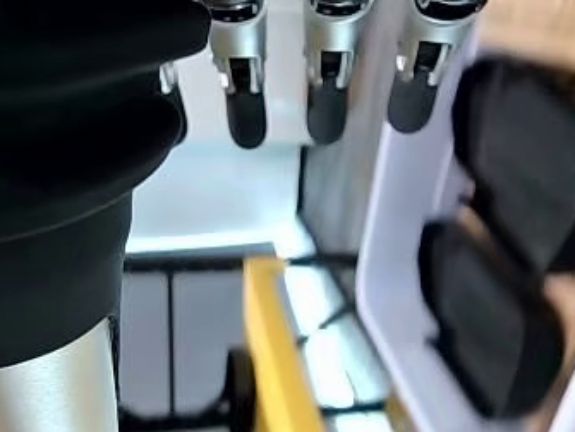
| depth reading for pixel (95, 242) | 0.064 metres. |
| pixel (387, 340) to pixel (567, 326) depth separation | 0.203 metres. |
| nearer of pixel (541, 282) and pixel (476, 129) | Pixel (541, 282). |
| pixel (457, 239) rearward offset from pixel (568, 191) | 0.162 metres. |
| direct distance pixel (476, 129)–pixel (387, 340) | 0.256 metres. |
